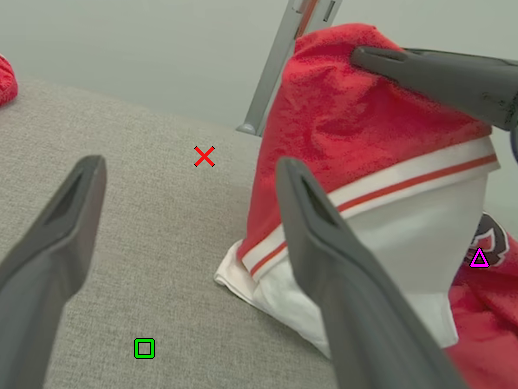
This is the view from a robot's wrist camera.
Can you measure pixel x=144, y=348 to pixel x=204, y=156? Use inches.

Around 8.5 inches.

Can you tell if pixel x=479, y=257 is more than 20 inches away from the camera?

no

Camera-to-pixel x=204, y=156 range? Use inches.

Depth: 16.1 inches.

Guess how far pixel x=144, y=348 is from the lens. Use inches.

Looks like 9.0 inches.

